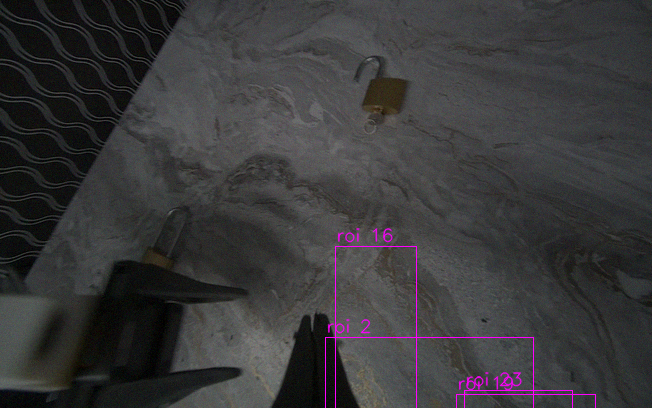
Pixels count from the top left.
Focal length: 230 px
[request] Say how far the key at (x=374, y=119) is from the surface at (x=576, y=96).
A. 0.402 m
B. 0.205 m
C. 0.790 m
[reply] B
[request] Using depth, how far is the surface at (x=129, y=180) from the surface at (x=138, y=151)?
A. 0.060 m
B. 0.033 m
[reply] A
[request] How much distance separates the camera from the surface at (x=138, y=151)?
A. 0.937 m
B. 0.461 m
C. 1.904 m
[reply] B
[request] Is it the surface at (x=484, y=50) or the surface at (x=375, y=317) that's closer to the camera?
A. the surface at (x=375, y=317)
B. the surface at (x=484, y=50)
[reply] A
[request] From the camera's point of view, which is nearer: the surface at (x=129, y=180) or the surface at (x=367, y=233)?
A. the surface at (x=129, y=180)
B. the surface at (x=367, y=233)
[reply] B
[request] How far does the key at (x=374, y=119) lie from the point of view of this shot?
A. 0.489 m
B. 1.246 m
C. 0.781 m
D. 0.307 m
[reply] D
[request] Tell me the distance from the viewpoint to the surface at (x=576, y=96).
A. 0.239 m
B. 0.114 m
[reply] A
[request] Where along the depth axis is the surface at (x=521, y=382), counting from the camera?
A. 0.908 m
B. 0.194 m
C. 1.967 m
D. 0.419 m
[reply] B
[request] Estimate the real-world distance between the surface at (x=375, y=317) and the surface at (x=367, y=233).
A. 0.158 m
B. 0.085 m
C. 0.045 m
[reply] B
